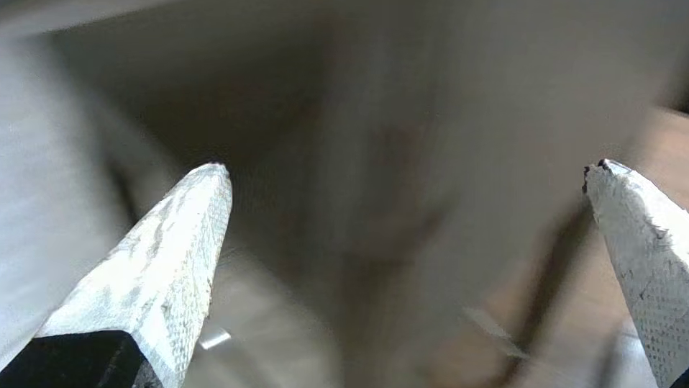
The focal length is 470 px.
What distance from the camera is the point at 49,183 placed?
1.112 meters

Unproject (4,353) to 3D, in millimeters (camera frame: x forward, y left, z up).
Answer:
(804, 574, -269)

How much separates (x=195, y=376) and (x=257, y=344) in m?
0.111

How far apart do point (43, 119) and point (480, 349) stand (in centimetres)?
126.8

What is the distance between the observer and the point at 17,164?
116.0 centimetres

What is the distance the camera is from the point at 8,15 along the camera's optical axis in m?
1.616

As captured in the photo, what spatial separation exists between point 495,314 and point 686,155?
2.744 ft

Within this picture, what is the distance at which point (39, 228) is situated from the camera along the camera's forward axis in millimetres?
1009

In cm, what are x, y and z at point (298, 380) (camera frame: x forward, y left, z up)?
(76.6, 7.4, -30.8)

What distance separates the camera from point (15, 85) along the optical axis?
1.418 meters

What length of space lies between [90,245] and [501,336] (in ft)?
2.752

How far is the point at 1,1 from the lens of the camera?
5.217ft

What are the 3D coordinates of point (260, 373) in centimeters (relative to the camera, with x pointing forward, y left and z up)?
(77.4, 13.8, -29.8)

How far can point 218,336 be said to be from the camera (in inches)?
32.58

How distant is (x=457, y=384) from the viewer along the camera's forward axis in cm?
76.3

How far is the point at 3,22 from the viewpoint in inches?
63.25
